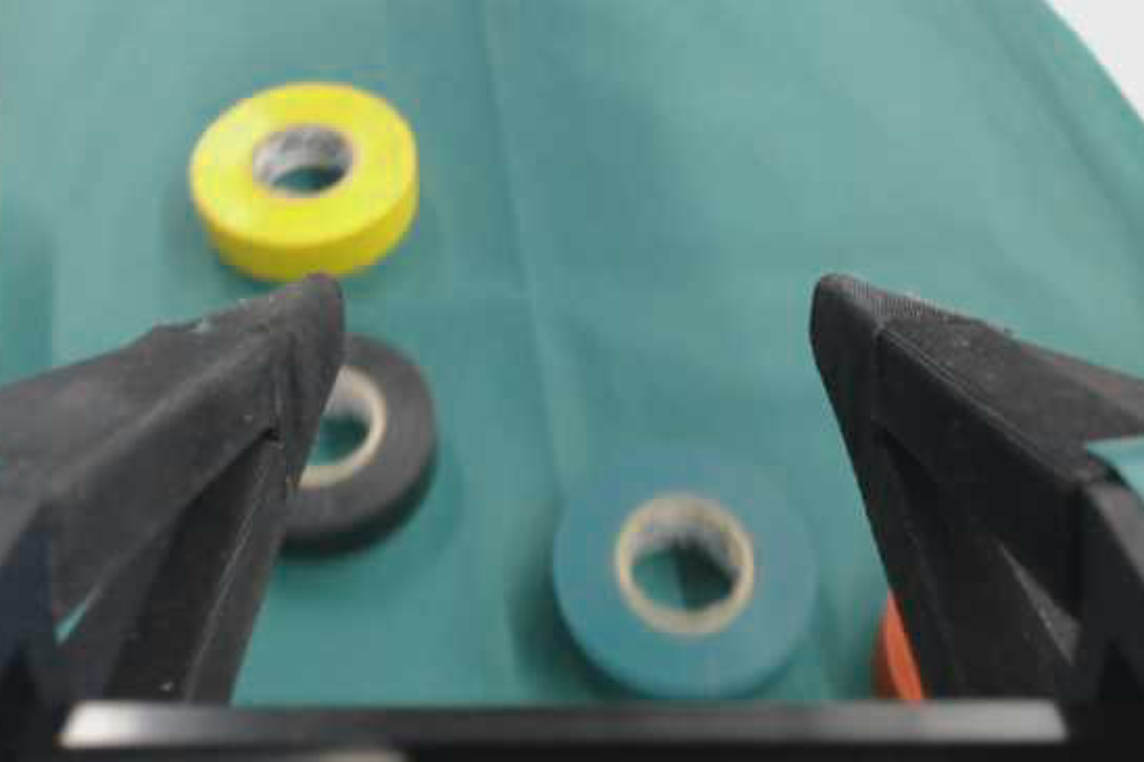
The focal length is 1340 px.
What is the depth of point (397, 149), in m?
0.458
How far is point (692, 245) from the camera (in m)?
0.461
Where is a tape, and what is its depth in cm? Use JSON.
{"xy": [666, 495], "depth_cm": 37.6}
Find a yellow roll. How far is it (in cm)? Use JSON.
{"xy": [274, 232], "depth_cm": 43.1}
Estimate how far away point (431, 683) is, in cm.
35.5
